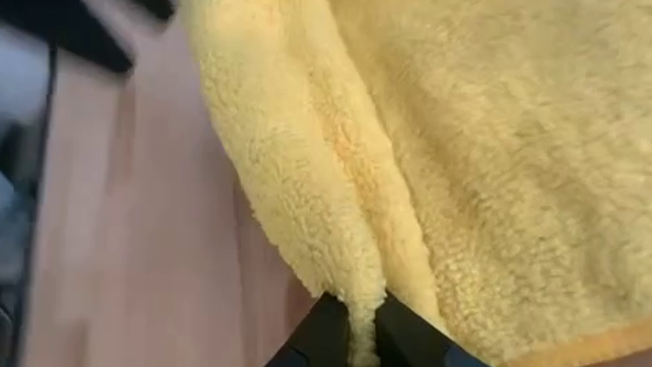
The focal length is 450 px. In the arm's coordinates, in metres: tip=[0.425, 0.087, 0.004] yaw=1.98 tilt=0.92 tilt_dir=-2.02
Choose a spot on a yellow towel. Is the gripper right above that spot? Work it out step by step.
Yellow towel: at (343, 281)
Where the gripper would land: (381, 312)
Offset right in the picture ≈ 0.002 m
Offset up in the picture ≈ 0.006 m
Picture right, in the arm's axes = (cos(yaw), sin(yaw)) = (cos(1.98), sin(1.98)) = (-0.398, 0.917)
Picture up, in the arm's axes = (-sin(yaw), cos(yaw)) = (-0.917, -0.398)
Move = offset right × picture right + offset up × picture up = 0.002 × (-0.398, 0.917) + 0.006 × (-0.917, -0.398) = (-0.006, -0.001) m
New position = tip + move = (0.425, 0.087) + (-0.006, -0.001) = (0.419, 0.086) m
Length of the move = √((-0.006)² + (-0.001)²) = 0.006 m
Lined up (within 0.02 m)? 0.006 < 0.02, so yes
